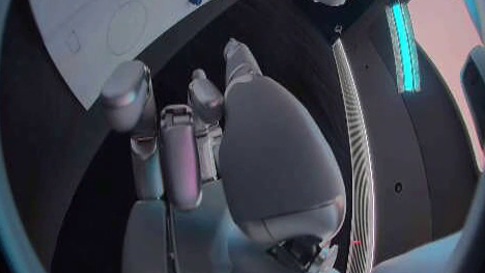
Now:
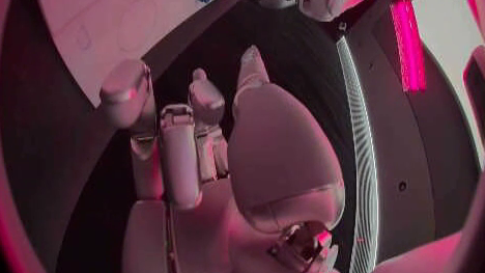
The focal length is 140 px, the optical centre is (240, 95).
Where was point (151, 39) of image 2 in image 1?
[142, 42]
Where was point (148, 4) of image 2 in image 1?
[138, 8]
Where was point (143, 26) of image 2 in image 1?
[133, 29]
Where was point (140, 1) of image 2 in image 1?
[129, 5]
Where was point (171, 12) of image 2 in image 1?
[162, 15]
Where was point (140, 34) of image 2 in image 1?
[130, 38]
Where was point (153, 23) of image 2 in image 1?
[144, 26]
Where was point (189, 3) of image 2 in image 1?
[180, 6]
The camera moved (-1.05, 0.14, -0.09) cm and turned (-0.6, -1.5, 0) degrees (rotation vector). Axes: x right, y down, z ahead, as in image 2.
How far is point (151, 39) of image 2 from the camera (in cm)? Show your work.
Same point in image 1: (142, 42)
Lens distortion: too large to triangulate
Depth ≈ 18.7 cm
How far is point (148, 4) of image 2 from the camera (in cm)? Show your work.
Same point in image 1: (138, 8)
Lens distortion: too large to triangulate
Depth ≈ 13.9 cm
